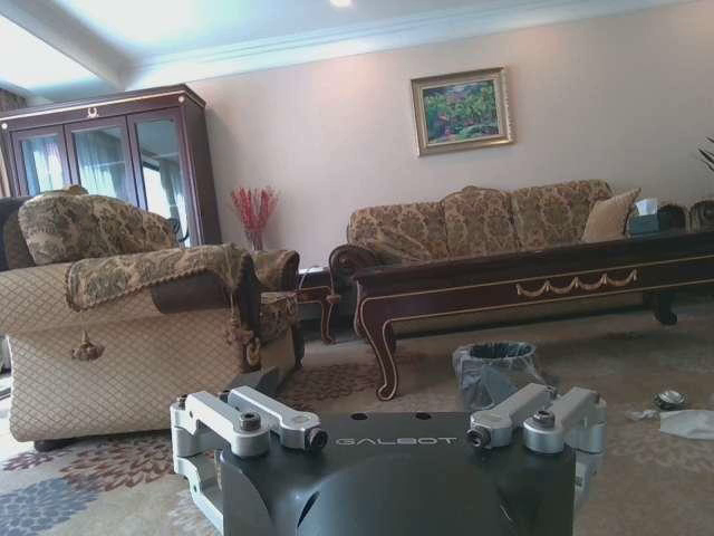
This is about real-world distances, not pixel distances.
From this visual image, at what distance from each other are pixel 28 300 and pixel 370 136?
9.525 feet

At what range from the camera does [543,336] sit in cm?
243.1

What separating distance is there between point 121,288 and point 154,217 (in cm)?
95.2

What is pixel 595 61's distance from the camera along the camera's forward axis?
363.8 centimetres

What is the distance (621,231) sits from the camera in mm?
2868

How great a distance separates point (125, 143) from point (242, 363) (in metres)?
2.747

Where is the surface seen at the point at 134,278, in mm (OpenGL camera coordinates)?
(-716, -12, -1391)

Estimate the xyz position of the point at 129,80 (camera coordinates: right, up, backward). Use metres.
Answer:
(-2.032, 1.715, -3.854)

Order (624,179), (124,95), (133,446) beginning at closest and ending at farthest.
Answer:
(133,446)
(124,95)
(624,179)

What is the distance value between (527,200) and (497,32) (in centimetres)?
149.3

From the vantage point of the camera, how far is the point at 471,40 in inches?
145.24

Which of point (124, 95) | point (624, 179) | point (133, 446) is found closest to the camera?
point (133, 446)

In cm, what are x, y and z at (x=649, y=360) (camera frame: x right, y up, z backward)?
(119.0, -35.0, -178.8)

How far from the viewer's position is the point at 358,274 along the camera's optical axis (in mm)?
1665

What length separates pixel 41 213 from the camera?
1541 millimetres

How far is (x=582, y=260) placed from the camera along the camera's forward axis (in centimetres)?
165.6

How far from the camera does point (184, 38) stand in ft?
11.708

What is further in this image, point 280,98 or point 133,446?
point 280,98

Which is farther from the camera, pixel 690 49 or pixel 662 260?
pixel 690 49

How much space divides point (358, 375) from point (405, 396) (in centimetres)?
43.0

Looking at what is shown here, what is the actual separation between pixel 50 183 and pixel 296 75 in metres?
2.176

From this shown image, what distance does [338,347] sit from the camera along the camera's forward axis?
287.9cm
